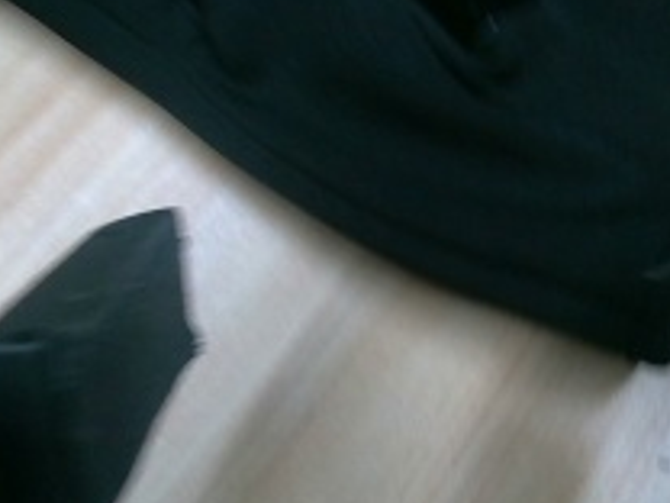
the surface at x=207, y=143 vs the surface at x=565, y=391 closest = The surface at x=565, y=391.
